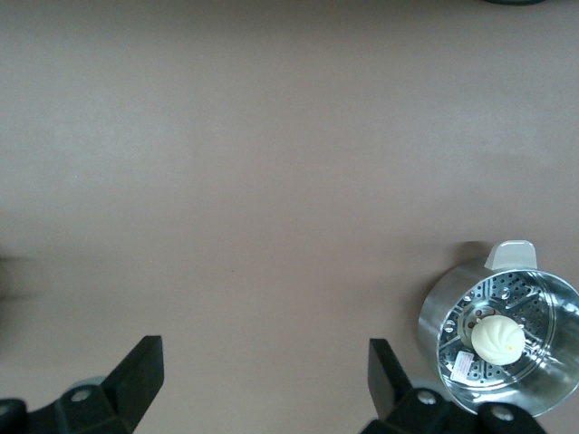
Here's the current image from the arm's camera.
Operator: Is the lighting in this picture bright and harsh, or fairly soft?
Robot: The lighting is fairly soft, with gentle, blurry shadows on the surface.
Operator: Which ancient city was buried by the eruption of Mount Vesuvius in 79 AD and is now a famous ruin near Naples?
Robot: That city was Pompeii.
Operator: how far is it the pale round bun @ (496, 336) to the spot at pixel (486, 44)
Measure in cm.
Robot: roughly 45.7 cm
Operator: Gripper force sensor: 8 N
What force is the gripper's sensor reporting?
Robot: The gripper force sensor reports 8 N.
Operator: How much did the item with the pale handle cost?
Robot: I can't tell its price from a photo.
Operator: How far does the spot at pixel (516, 245) sit from the spot at pixel (188, 216), in cm?
Robot: Around 50.1 cm, point to point.
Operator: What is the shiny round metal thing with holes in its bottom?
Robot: It looks like a metal steamer basket or pot with a perforated base.
